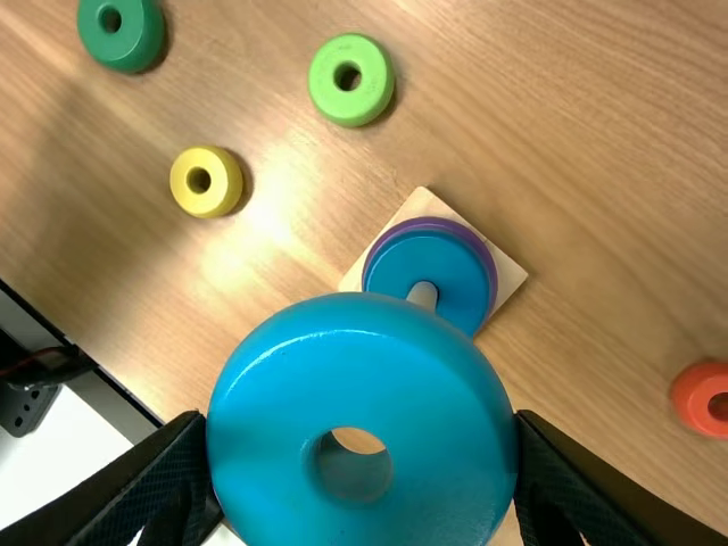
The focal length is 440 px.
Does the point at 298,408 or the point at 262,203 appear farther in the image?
the point at 262,203

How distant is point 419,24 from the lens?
265mm

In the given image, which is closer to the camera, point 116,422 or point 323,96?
point 323,96

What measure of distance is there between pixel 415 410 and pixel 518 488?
0.021 metres

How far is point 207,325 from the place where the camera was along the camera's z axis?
1.075ft

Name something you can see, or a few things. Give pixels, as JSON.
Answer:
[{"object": "peg", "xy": [424, 296]}, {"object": "light blue ring", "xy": [263, 387]}, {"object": "orange ring", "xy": [692, 399]}, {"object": "dark blue ring", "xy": [391, 261]}, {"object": "purple ring", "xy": [493, 270]}]

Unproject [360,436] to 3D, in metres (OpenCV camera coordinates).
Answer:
(0.002, 0.114, 0.312)

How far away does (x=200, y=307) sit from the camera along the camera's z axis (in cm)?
32.7

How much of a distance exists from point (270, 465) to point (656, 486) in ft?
0.985

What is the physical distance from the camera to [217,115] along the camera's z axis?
0.988 feet

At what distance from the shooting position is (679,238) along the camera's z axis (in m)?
0.254

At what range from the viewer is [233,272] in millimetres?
316

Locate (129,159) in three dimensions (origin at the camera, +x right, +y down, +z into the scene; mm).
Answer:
(-166, -84, 320)

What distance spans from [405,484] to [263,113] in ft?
0.874

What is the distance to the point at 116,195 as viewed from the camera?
327 millimetres

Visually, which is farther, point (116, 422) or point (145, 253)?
point (116, 422)

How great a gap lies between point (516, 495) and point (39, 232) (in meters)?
0.394

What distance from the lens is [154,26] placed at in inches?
11.31
